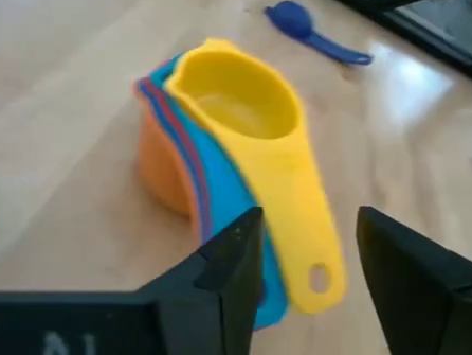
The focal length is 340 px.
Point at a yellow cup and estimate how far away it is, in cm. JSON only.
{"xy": [242, 100], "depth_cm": 19.3}
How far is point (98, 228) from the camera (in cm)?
16.1
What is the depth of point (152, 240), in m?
0.169
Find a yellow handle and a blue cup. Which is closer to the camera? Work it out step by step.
Yellow handle: pixel (305, 237), depth ≈ 13.4 cm
Blue cup: pixel (300, 25), depth ≈ 37.5 cm
Comparison: 13.4 < 37.5
Closer to the camera: yellow handle
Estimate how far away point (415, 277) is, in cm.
6.9
